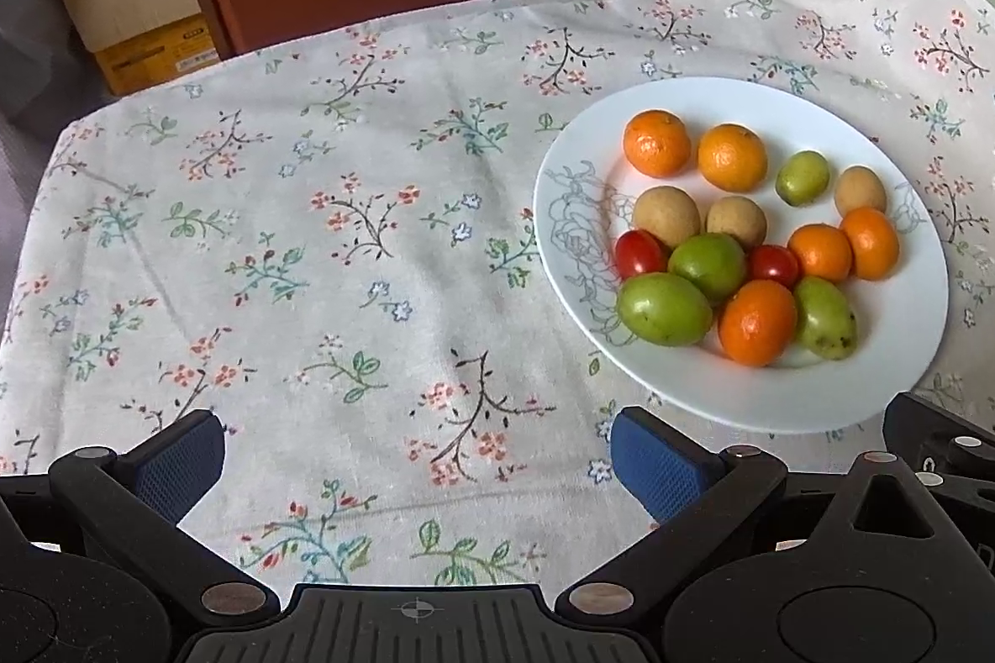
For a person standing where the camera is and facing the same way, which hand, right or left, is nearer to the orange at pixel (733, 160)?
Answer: right
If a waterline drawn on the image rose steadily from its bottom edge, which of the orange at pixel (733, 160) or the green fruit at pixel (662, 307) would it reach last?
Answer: the orange
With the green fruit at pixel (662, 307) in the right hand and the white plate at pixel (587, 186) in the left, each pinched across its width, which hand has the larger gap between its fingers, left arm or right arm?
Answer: left arm
